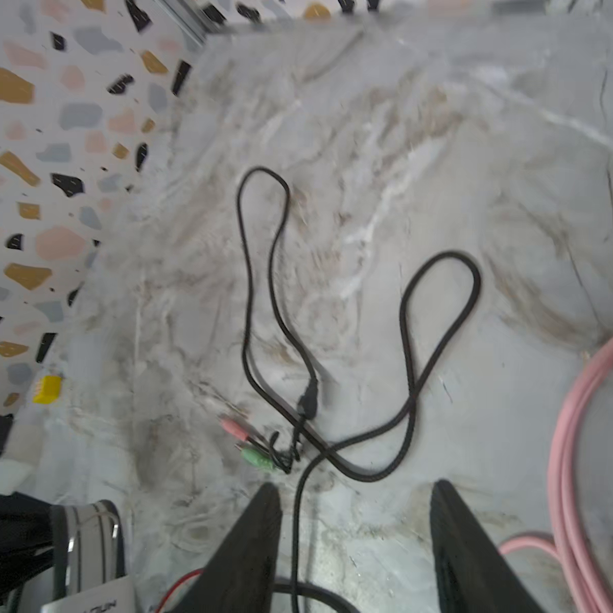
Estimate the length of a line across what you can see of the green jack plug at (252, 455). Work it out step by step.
Real span ≈ 3.1 cm
Edge pixels: (242, 448), (272, 470)
Span in pixels = √((272 − 242)² + (470 − 448)²) = 37 px
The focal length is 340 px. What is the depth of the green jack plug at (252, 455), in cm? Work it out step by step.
Distance = focal length × real span ÷ span in pixels = 340 × 3.1 ÷ 37 = 28.5 cm
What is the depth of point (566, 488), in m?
0.171
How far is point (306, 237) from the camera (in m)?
0.319
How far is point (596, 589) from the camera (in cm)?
15.6
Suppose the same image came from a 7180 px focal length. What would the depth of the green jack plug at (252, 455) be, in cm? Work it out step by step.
Distance = focal length × real span ÷ span in pixels = 7180 × 3.1 ÷ 37 = 601.6 cm
